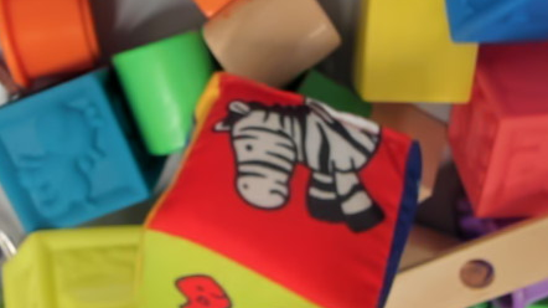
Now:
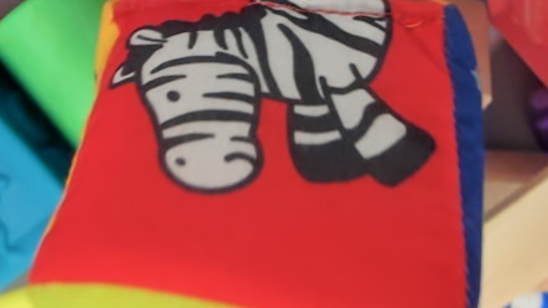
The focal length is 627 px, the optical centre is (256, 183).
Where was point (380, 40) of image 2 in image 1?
[370, 149]
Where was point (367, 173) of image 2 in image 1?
[344, 221]
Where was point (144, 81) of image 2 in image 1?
[234, 134]
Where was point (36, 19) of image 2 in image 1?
[156, 58]
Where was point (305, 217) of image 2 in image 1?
[305, 236]
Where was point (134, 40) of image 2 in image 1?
[231, 107]
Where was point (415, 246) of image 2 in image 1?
[358, 267]
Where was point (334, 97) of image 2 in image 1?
[337, 174]
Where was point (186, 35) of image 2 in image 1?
[263, 113]
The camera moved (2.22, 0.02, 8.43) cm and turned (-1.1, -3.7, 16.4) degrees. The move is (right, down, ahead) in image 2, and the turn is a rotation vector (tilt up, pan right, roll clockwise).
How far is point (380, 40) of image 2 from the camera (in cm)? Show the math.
In image 1: (370, 149)
Lens distortion: small
Without the rotation = (370, 149) rotated by (1.1, 3.7, -16.4) degrees = (396, 99)
Parallax in y = 99 - 40 = 59 px
Pixels from centre = 99 - 183 = -84 px
Depth = (focal length · move down - pixels from centre · move ahead) / parallax = (627 · 0.02 - (-84) · 8.43) / 59 = (12.54 - (-708.12)) / 59 = 720.66 / 59 = 12.2 cm
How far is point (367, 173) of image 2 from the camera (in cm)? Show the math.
In image 1: (344, 221)
Lens distortion: small
Without the rotation = (344, 221) rotated by (1.1, 3.7, -16.4) degrees = (391, 177)
Parallax in x = 391 - 367 = 24 px
Pixels from centre = 391 - 256 = 135 px
Depth = (focal length · move right - pixels from centre · move ahead) / parallax = (627 · 2.22 - 135 · 8.43) / 24 = (1391.94 - 1138.05) / 24 = 253.89 / 24 = 10.6 cm
